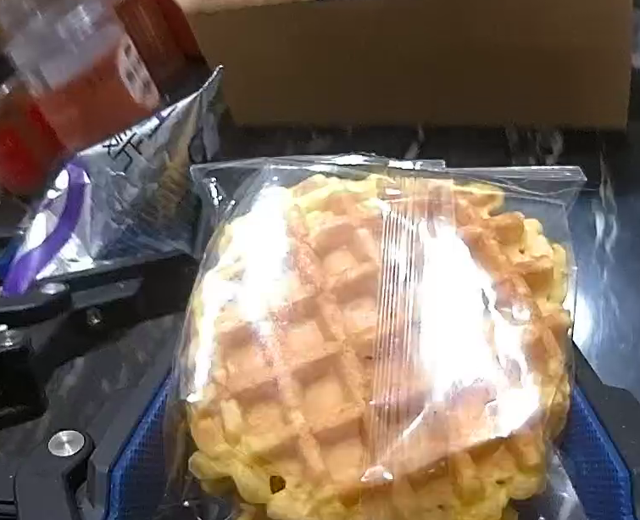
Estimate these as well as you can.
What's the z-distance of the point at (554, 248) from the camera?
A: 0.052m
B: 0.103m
B
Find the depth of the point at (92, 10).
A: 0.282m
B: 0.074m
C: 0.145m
A
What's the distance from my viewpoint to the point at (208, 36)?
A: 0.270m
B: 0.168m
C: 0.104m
A
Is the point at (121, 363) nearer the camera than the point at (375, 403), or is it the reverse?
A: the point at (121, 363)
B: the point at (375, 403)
B
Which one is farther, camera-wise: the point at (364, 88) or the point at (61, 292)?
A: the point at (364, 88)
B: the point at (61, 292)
A
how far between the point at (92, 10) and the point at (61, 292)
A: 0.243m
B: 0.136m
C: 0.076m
A
